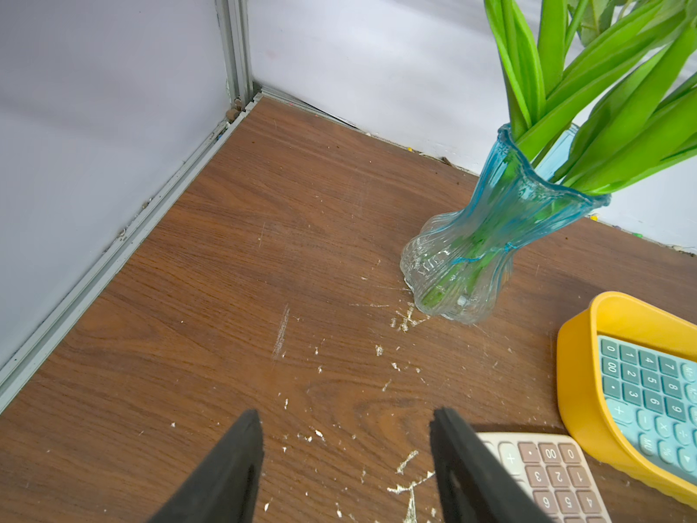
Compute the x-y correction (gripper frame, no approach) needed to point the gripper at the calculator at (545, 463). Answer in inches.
right: 7.3; down: 7.5
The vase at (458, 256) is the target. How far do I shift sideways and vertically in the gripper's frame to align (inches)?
right: 4.3; down: 1.4
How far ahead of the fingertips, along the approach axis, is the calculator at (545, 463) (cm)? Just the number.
9.7
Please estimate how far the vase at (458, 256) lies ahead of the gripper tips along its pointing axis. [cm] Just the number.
18.7
